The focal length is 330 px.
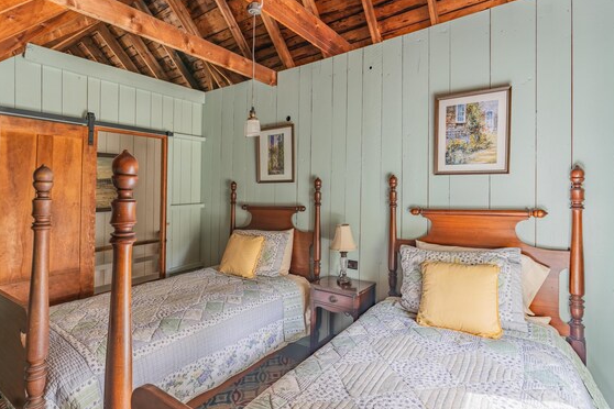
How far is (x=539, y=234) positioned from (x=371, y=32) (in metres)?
2.01

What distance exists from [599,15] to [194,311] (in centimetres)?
314

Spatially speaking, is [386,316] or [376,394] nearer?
[376,394]

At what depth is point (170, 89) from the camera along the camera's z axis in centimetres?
373

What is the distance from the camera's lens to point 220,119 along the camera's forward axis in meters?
3.92

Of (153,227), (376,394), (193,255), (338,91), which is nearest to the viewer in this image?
(376,394)

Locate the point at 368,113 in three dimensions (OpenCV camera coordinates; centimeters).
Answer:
(53, -79, 286)

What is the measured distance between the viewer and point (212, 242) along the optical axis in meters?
4.02

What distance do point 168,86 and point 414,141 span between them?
2.81 m

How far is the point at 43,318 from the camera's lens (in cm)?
118

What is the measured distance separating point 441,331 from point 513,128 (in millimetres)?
1446

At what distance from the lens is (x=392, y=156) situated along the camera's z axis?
274 cm

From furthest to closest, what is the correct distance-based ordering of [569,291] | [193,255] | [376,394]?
1. [193,255]
2. [569,291]
3. [376,394]

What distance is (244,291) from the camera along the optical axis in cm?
256

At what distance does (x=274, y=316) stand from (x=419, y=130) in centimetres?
184

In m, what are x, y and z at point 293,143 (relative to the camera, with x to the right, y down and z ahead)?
(-0.14, -0.62, 3.30)

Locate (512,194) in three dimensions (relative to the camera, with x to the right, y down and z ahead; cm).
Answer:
(139, -7, 229)

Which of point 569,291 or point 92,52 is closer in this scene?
point 569,291

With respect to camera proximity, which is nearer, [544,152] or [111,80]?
[544,152]

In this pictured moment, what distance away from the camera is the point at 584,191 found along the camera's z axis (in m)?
2.07

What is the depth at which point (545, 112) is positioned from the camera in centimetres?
218

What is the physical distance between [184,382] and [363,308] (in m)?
1.37

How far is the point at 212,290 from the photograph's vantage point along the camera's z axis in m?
2.58
